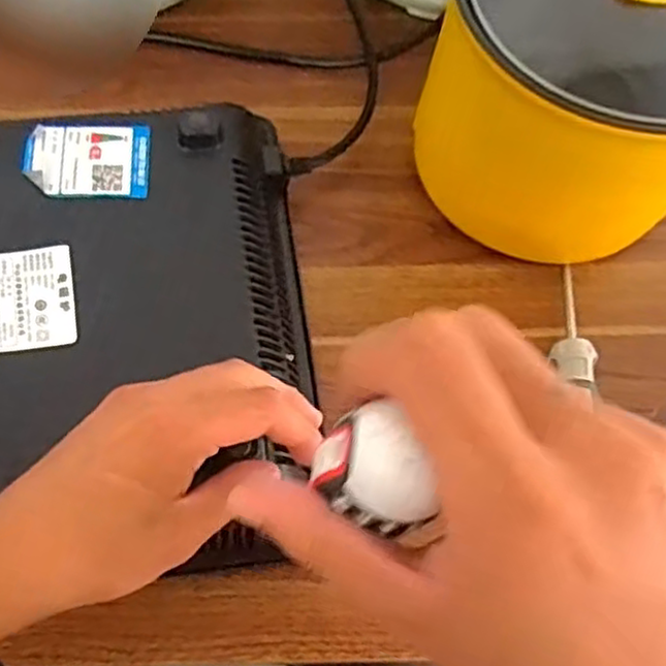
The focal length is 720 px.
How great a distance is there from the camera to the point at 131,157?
39.6cm

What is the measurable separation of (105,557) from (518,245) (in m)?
0.304

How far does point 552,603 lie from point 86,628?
253 mm

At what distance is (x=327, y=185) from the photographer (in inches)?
18.61

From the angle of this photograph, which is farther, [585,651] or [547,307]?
[547,307]

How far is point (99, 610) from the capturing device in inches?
13.07

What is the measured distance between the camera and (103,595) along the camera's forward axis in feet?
0.784

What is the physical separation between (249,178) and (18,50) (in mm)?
201

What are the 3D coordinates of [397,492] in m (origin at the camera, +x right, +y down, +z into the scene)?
(0.014, 0.038, 0.168)

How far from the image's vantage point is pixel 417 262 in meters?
0.451

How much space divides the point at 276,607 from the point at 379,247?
0.222 meters

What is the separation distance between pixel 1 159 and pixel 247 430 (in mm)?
225

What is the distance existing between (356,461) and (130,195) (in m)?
0.261

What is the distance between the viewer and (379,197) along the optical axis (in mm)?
472

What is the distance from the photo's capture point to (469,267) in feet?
1.485

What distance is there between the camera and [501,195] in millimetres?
416

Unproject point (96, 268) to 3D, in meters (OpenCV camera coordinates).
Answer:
(-0.122, -0.031, 0.366)

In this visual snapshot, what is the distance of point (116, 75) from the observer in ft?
1.583

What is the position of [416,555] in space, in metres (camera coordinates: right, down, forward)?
(0.021, 0.058, 0.185)
